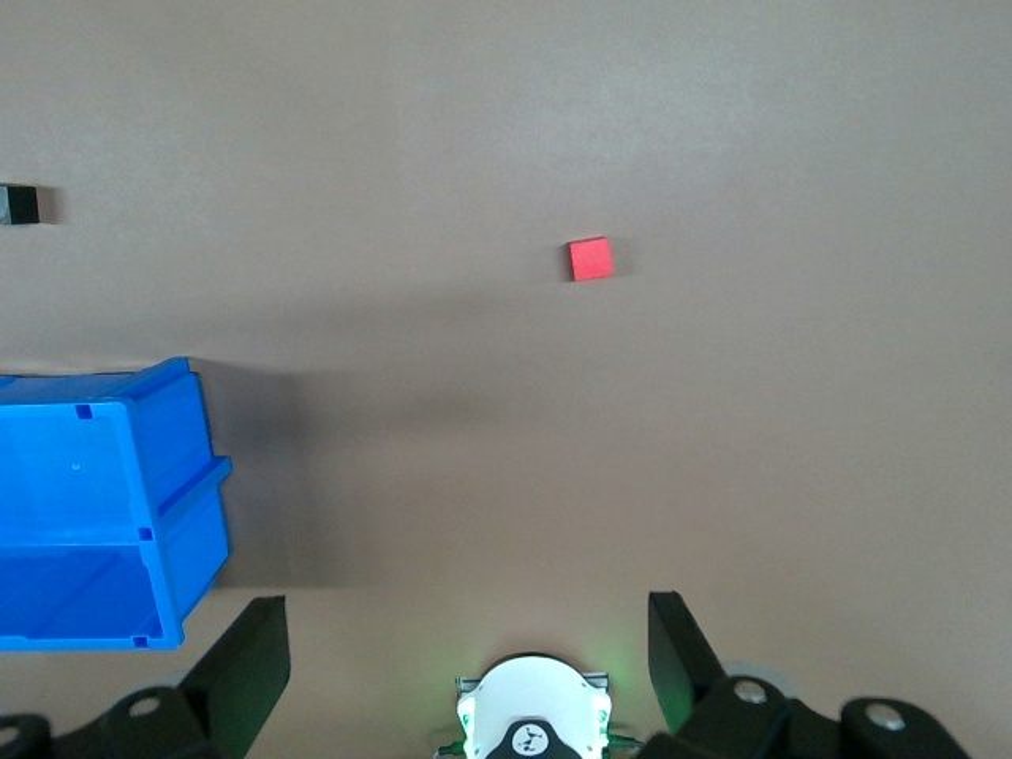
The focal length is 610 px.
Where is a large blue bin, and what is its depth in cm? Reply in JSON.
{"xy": [95, 475], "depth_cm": 68.4}
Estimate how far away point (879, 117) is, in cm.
54.5
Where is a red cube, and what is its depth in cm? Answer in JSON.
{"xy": [590, 260], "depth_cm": 56.7}
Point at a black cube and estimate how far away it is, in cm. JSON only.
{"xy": [19, 203], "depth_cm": 58.0}
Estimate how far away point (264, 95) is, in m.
0.562
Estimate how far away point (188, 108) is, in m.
0.568
